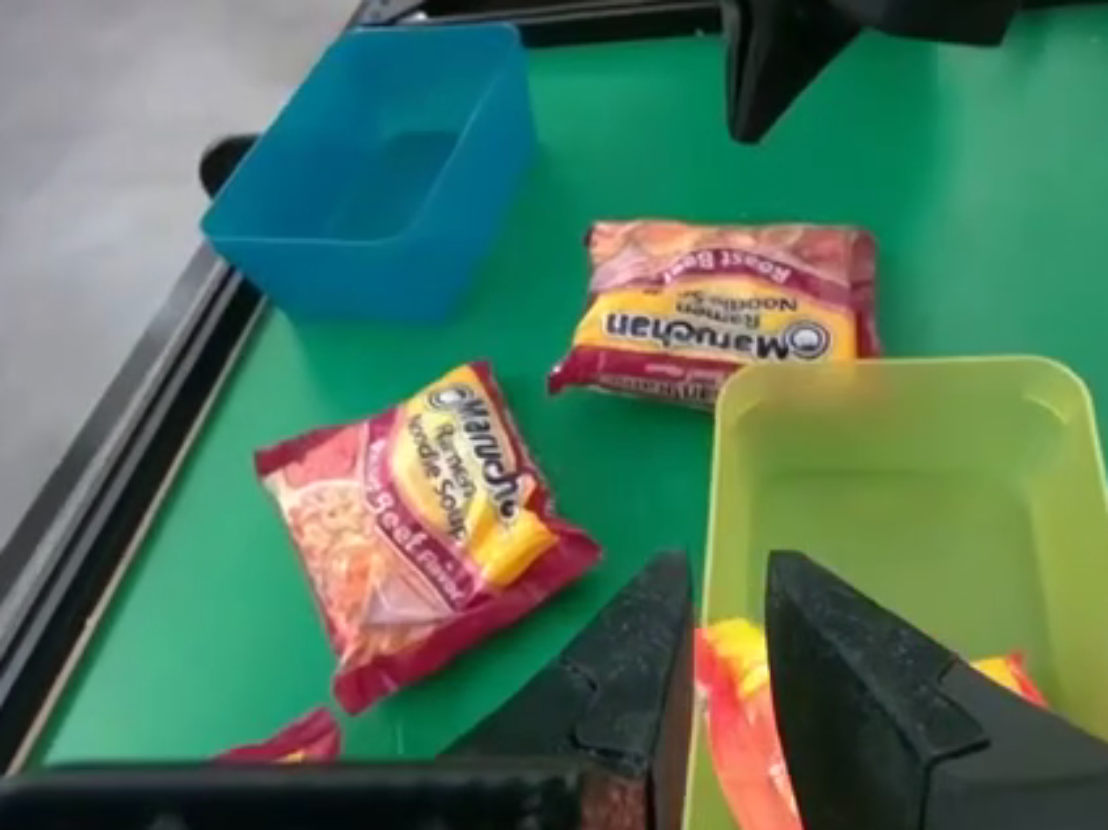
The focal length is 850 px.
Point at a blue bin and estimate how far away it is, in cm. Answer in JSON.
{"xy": [362, 205], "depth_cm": 51.9}
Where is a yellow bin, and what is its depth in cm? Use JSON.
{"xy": [910, 469], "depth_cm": 34.5}
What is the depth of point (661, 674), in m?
0.072
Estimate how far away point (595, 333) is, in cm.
36.4
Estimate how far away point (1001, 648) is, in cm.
30.4
